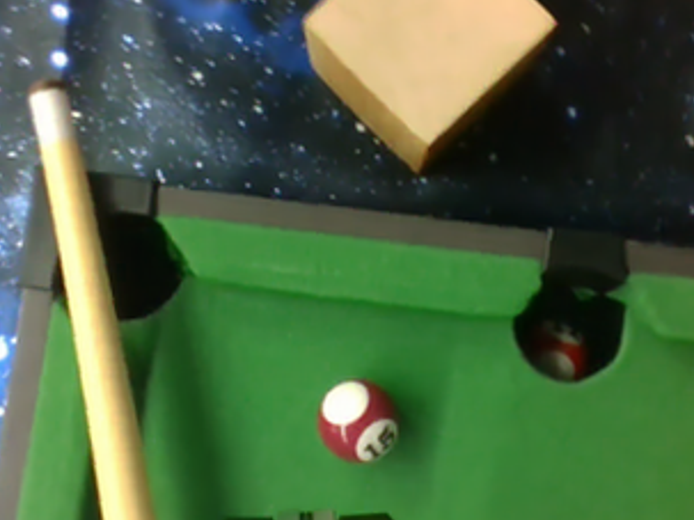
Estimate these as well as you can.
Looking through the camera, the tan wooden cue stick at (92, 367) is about 29.9 centimetres away.
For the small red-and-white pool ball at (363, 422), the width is 2.2 centimetres.
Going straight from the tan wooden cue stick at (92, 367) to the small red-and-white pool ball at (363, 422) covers 8.0 centimetres.
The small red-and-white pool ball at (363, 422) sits 30.1 centimetres from the camera.
